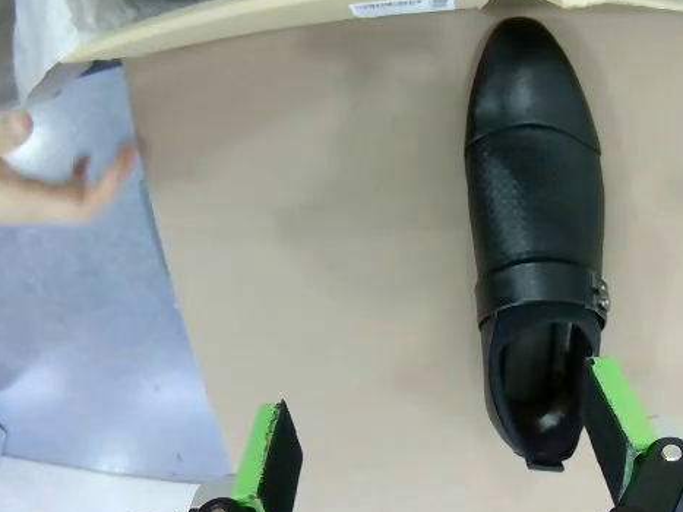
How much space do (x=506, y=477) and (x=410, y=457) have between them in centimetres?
9.1

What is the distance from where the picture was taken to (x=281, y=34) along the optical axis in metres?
0.325

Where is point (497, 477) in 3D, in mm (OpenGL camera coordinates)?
(139, -197, -431)

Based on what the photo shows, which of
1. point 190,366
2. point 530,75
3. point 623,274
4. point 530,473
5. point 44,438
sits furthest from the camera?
point 44,438

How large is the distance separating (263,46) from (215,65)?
0.036 meters

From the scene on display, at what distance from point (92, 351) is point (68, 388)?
0.254 m

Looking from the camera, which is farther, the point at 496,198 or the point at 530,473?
the point at 530,473

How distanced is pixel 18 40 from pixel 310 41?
181 mm

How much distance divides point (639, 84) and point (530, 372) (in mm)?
203

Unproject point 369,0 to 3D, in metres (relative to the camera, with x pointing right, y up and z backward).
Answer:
(0.012, 0.116, -0.223)

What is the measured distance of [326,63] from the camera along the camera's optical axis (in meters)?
0.328

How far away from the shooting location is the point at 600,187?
0.297 metres

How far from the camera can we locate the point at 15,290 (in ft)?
5.254

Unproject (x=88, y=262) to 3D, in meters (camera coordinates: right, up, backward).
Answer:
(-0.772, -0.019, -1.497)

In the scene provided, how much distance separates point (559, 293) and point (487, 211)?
62mm

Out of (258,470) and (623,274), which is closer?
(258,470)

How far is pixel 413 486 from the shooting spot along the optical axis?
0.446 metres

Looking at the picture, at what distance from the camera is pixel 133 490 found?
186.7 centimetres

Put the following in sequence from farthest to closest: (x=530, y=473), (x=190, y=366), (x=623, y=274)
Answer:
(x=190, y=366)
(x=530, y=473)
(x=623, y=274)

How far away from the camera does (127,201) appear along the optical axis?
1.396 m

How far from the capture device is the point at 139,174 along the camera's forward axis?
1.370 meters

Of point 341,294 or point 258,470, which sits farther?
point 341,294

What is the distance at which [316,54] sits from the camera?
327mm
